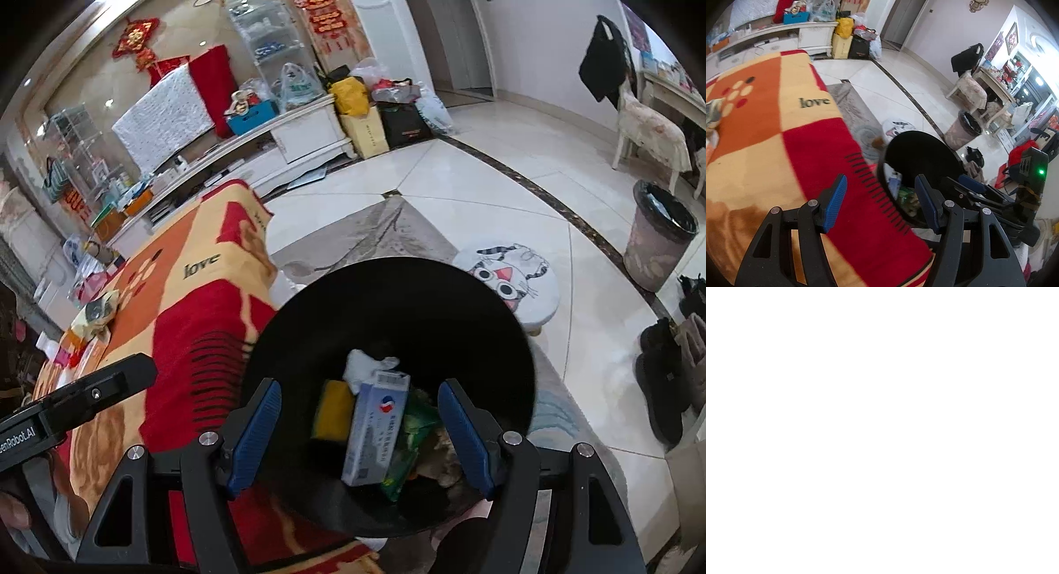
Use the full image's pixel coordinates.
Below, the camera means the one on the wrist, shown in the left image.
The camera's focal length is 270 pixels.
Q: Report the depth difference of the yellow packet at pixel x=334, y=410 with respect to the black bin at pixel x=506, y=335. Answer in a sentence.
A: The yellow packet at pixel x=334, y=410 sits 108 mm further back.
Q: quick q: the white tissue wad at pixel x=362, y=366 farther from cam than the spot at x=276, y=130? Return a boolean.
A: False
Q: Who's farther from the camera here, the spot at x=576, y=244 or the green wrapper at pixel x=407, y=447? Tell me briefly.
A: The spot at x=576, y=244, by depth.
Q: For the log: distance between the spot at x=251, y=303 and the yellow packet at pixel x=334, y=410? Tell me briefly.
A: Approximately 145 mm.
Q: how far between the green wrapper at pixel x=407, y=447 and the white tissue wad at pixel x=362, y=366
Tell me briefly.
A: Approximately 103 mm.
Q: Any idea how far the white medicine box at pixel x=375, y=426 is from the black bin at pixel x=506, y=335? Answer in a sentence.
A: My estimate is 161 mm.
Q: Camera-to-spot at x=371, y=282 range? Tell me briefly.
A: Looks like 234 mm.
